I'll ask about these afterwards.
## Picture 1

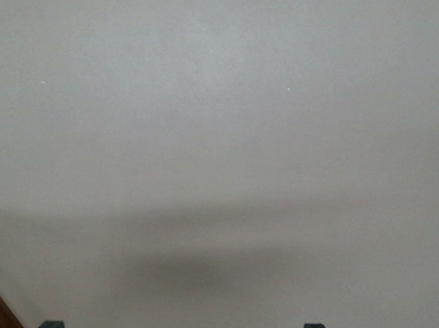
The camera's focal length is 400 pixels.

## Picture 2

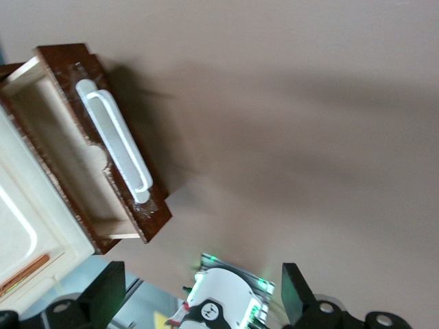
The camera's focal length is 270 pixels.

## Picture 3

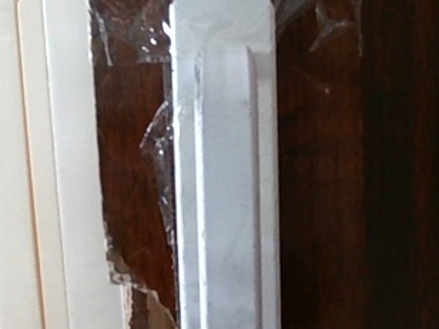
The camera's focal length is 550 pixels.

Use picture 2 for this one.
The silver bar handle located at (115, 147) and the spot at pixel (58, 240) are 189 millimetres apart.
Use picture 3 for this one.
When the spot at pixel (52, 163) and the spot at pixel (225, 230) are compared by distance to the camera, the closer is the spot at pixel (225, 230).
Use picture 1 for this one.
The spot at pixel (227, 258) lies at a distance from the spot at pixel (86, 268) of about 212 millimetres.
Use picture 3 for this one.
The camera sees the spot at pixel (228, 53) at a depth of 150 millimetres.
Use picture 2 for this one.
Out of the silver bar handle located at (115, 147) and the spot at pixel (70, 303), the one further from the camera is the silver bar handle located at (115, 147).
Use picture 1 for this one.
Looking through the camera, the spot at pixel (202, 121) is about 559 millimetres away.
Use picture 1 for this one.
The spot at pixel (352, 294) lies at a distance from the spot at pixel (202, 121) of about 342 millimetres.
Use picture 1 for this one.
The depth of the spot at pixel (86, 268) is 592 millimetres.
